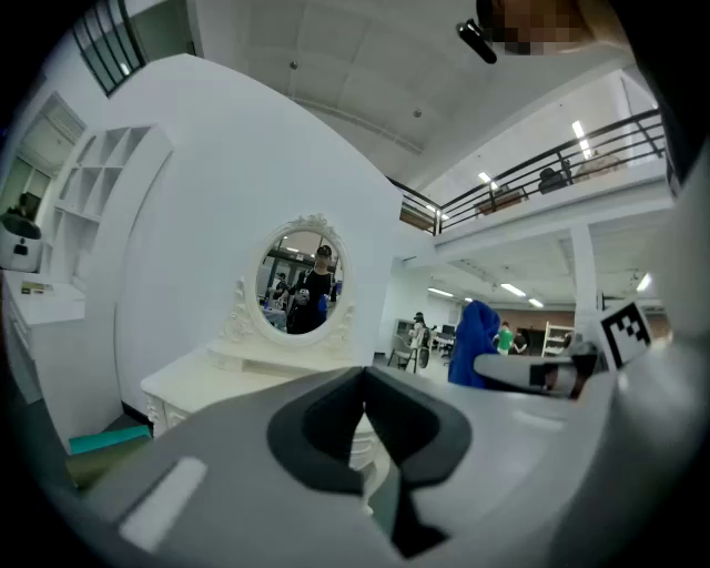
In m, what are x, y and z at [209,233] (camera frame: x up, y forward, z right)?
(0.267, 0.673, -0.763)

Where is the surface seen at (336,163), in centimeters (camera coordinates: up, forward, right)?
(78.5, 93.6, -13.8)

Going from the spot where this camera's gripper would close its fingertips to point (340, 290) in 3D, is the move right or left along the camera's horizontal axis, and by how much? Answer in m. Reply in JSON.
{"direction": "left", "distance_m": 0.107}

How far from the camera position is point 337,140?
0.948 m

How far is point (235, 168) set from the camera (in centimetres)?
72.1

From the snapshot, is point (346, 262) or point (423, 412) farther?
point (346, 262)

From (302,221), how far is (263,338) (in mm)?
626

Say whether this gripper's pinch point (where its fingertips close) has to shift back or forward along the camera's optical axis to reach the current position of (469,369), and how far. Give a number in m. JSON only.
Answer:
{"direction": "forward", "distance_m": 0.044}

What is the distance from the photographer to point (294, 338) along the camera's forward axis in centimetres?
79.6

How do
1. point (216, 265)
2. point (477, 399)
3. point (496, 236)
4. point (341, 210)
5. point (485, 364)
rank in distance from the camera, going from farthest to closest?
point (496, 236) > point (341, 210) > point (216, 265) > point (485, 364) > point (477, 399)

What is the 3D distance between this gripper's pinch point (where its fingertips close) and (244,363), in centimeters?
80.5

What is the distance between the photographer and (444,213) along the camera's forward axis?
10.394ft

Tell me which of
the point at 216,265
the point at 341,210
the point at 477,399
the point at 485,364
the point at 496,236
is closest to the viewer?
the point at 477,399

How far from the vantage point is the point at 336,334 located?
2.841 feet

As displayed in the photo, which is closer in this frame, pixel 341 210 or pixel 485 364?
pixel 485 364

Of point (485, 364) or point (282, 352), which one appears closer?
point (485, 364)

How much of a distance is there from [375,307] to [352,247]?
14.70 inches

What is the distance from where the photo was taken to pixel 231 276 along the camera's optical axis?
2.324 feet

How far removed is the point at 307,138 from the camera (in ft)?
2.877

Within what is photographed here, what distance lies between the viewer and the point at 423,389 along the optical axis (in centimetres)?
7.3

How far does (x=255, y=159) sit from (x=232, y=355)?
1.071 m

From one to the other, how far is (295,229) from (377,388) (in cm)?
88.1

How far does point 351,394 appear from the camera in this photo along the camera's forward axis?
0.091 m

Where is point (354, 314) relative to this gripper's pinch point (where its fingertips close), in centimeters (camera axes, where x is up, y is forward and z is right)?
(-10.8, 80.9, -2.9)

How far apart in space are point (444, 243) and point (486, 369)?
3307 mm

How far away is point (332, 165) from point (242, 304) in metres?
0.962

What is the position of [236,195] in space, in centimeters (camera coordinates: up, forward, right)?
(48.6, 72.8, -65.5)
